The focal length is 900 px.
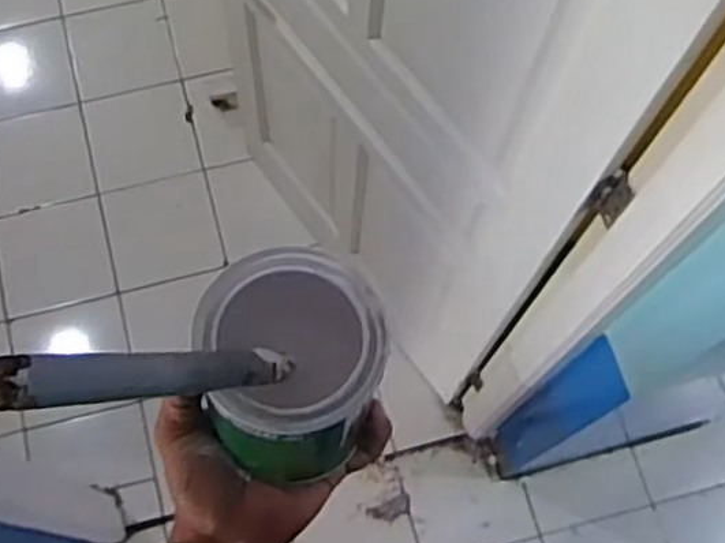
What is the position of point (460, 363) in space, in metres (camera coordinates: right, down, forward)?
(0.235, 0.221, 2.149)

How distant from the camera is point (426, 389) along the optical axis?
261.9 centimetres

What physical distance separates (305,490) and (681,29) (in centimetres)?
55.5

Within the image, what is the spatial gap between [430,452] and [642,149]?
1690 mm

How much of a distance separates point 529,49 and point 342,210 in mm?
1197

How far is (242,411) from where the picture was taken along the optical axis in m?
0.44

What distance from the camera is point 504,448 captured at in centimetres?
244.4

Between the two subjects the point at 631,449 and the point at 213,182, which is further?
the point at 213,182

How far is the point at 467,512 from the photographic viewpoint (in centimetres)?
252.5

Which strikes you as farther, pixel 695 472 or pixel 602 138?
pixel 695 472

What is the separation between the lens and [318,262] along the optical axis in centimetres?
47.3

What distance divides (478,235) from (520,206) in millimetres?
265

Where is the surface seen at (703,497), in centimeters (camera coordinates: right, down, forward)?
(96.8, 64.1, 256.3)

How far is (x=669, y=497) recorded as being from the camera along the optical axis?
2.54 m

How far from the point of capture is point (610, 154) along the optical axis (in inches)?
41.05

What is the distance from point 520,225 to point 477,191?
0.437ft

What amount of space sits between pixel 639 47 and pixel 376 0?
53.3 centimetres

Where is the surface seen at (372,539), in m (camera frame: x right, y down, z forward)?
(0.027, 0.753, 2.512)

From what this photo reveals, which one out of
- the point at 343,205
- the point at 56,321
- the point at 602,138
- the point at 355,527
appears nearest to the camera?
the point at 602,138

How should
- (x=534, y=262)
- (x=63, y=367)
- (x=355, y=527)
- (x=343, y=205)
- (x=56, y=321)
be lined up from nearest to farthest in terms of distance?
(x=63, y=367) → (x=534, y=262) → (x=343, y=205) → (x=355, y=527) → (x=56, y=321)

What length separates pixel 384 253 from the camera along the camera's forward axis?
2182 mm

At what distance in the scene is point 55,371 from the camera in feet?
1.00

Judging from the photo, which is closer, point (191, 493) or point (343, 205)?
point (191, 493)
